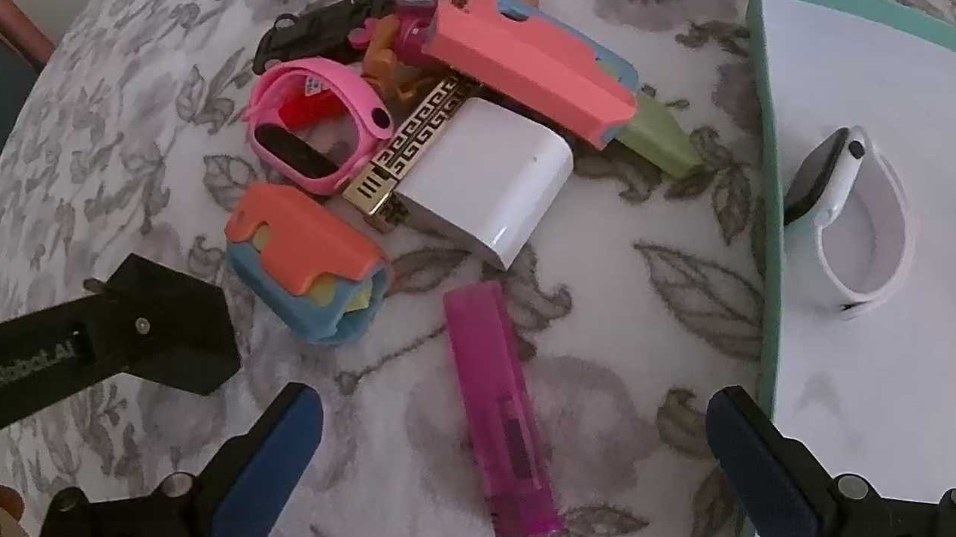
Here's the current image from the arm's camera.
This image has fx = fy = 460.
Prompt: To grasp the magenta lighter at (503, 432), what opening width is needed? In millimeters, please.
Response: It's about 19 millimeters across.

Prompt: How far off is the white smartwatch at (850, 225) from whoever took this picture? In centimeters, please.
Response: Around 13.4 centimeters.

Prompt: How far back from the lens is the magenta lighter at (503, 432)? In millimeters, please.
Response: It's about 129 millimeters away.

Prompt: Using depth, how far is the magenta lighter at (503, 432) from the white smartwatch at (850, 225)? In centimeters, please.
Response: About 13.9 centimeters apart.

